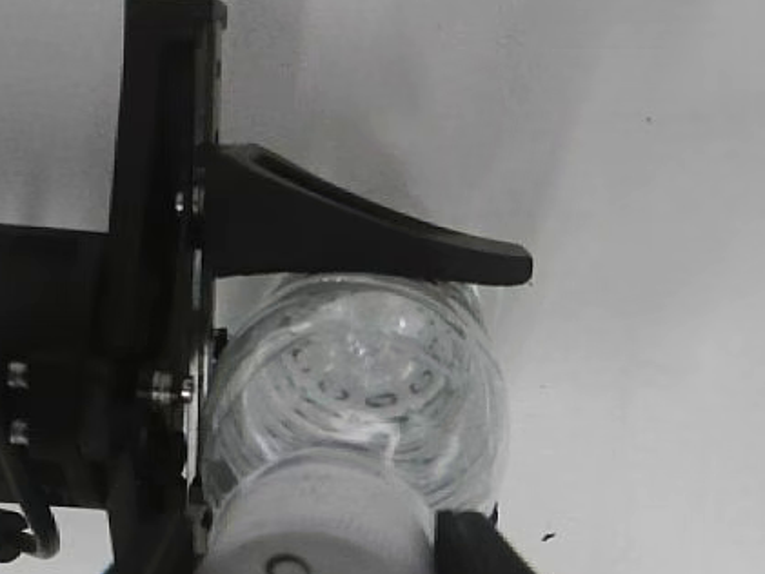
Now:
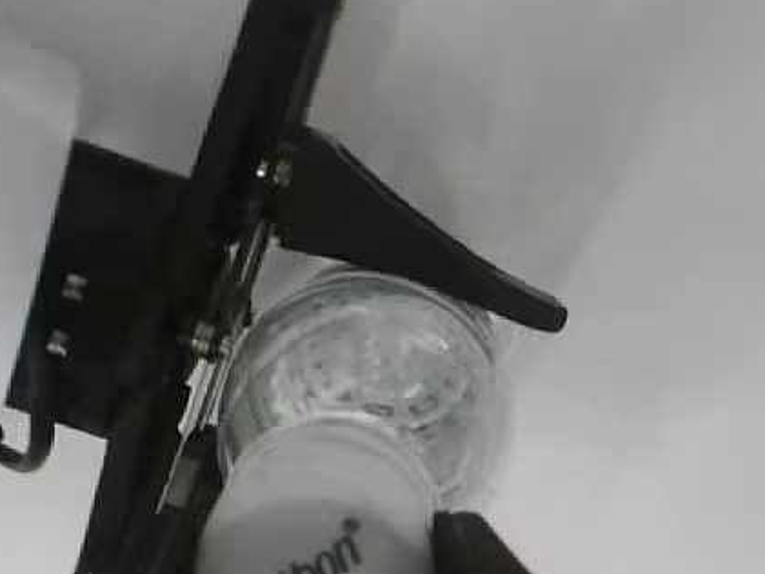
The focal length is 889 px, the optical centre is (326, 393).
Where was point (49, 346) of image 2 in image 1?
[11, 438]
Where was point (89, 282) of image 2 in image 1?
[29, 366]
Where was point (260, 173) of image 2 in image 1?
[179, 207]
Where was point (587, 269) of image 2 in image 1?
[559, 204]
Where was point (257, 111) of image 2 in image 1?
[158, 147]
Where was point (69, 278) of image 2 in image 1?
[11, 367]
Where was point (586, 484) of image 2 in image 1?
[618, 422]
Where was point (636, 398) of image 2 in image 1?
[646, 322]
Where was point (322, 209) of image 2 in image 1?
[247, 228]
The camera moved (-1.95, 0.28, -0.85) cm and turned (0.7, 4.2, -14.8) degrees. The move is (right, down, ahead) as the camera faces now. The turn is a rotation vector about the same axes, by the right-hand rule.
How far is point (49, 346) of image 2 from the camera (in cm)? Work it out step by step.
Match in image 1: (11, 438)
Lens distortion: small
With the camera's turn undone = (11, 438) rotated by (-0.7, -4.2, 14.8) degrees = (-66, 357)
Disparity in x = -66 − 49 = -115 px
Pixels from centre = -66 − 326 = -392 px
Depth = (focal length × move right − pixels from centre × move ahead) ÷ disparity = (889 × (-1.95) − (-392) × (-0.85)) ÷ (-115) = (-1733.55 − 333.2) ÷ (-115) = -2066.75 ÷ (-115) = 18.0 cm
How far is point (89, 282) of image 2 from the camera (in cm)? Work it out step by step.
Match in image 1: (29, 366)
Lens distortion: small
With the camera's turn undone = (29, 366) rotated by (-0.7, -4.2, 14.8) degrees = (-28, 291)
Disparity in x = -28 − 89 = -117 px
Pixels from centre = -28 − 326 = -354 px
Depth = (focal length × move right − pixels from centre × move ahead) ÷ disparity = (889 × (-1.95) − (-354) × (-0.85)) ÷ (-117) = (-1733.55 − 300.9) ÷ (-117) = -2034.45 ÷ (-117) = 17.4 cm
